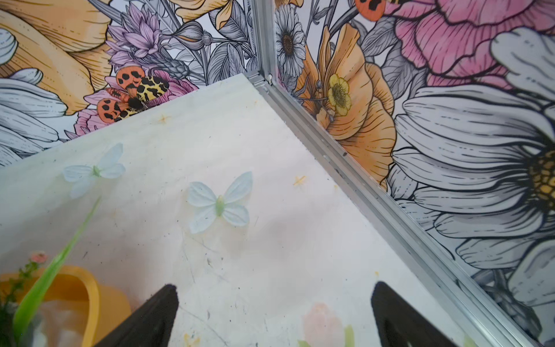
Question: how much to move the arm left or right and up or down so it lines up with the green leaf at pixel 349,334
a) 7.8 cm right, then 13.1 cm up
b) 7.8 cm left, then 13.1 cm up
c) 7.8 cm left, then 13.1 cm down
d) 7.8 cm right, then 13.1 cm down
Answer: d

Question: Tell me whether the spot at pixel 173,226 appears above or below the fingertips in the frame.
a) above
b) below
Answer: a

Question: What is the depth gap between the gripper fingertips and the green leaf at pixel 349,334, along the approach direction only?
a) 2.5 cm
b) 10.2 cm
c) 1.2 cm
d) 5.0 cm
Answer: d

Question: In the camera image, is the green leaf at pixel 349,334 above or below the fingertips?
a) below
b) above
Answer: a

